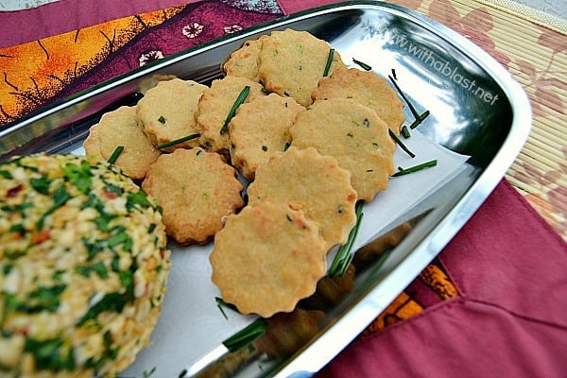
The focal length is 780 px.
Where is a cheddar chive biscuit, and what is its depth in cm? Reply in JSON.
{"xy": [267, 259], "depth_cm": 32.5}
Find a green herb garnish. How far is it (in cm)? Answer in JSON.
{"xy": [346, 248], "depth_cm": 35.0}
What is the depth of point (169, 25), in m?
0.487
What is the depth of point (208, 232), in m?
0.353
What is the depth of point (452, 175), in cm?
37.5
